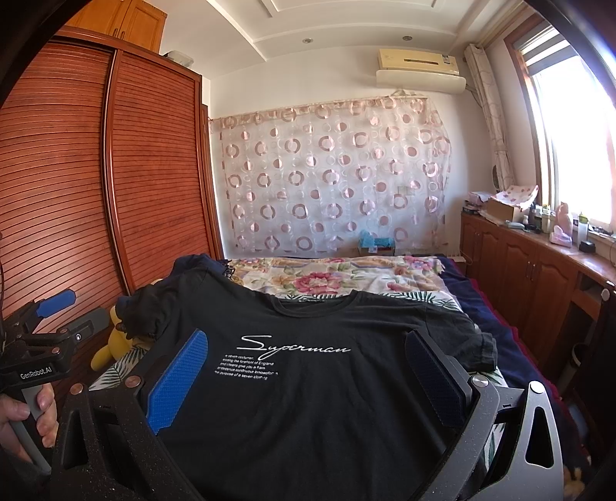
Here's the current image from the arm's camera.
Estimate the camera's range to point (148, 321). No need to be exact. 0.35 meters
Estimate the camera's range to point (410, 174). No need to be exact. 1.88 meters
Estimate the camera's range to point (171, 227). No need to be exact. 1.09 meters
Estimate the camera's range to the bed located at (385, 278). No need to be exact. 1.24 meters
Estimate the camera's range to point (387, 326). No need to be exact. 0.40 meters
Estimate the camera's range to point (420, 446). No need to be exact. 0.18 meters
